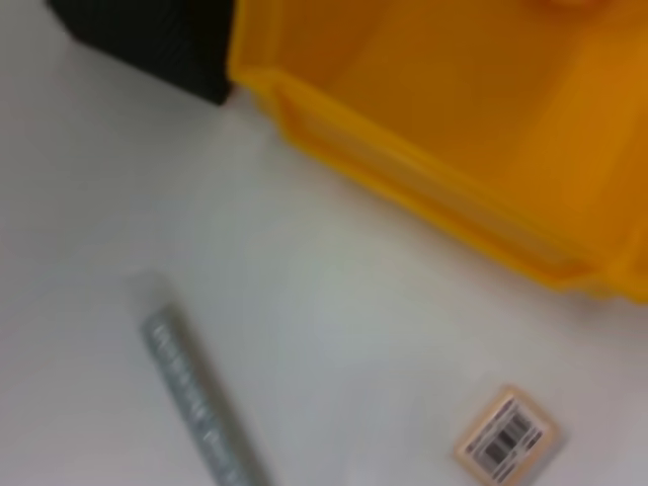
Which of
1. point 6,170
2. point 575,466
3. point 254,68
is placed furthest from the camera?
point 6,170

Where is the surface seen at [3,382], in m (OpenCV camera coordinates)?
(-0.121, 0.051, 0.229)

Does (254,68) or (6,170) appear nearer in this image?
(254,68)

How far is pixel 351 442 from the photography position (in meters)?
0.221

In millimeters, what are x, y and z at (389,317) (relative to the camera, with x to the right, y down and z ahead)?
(22, 28, 231)

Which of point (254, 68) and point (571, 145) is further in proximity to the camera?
point (571, 145)

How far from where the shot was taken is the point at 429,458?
21.9cm

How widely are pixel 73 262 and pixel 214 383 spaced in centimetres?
7.3

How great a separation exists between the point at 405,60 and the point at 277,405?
5.73 inches

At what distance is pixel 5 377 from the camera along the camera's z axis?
0.751ft

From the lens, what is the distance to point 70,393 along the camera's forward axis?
8.94 inches

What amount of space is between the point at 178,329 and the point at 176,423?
0.034 m

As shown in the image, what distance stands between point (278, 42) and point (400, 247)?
0.093 m

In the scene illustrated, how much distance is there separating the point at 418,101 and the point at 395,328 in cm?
9.2

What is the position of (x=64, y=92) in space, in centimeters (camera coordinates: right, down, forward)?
(-11.0, -6.3, 25.5)

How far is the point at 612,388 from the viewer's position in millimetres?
223

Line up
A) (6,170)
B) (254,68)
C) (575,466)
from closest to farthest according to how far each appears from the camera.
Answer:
1. (254,68)
2. (575,466)
3. (6,170)

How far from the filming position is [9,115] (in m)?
0.254

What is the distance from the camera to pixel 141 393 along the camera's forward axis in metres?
0.226

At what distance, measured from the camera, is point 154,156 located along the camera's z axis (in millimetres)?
248

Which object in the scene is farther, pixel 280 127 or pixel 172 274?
pixel 172 274

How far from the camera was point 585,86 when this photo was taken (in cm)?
24.8

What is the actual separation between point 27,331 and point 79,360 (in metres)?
0.023
